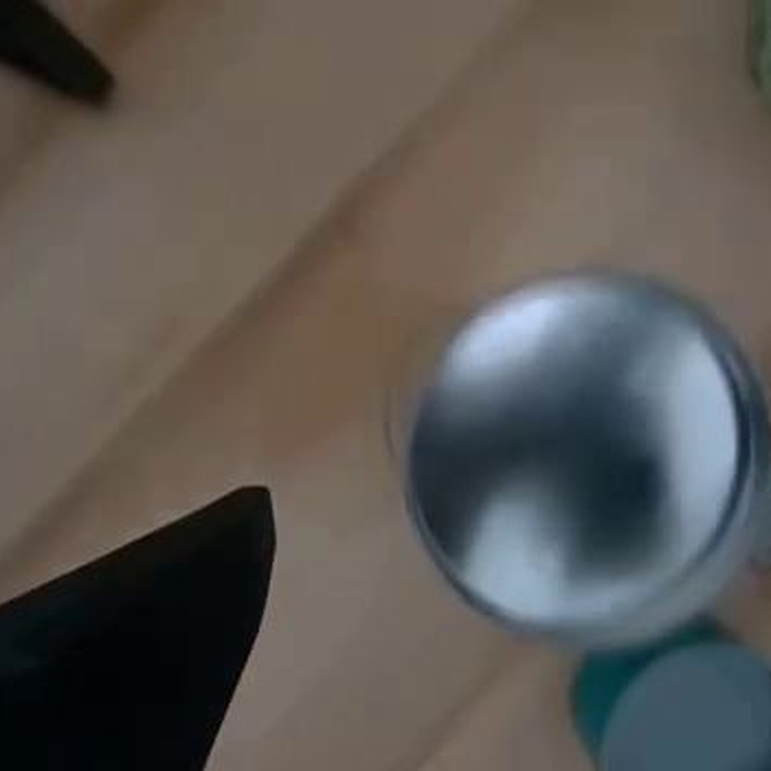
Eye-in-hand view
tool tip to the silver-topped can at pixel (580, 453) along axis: 2.0 cm.
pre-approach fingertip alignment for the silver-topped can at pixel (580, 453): 0.9 cm to the right and 0.3 cm up.
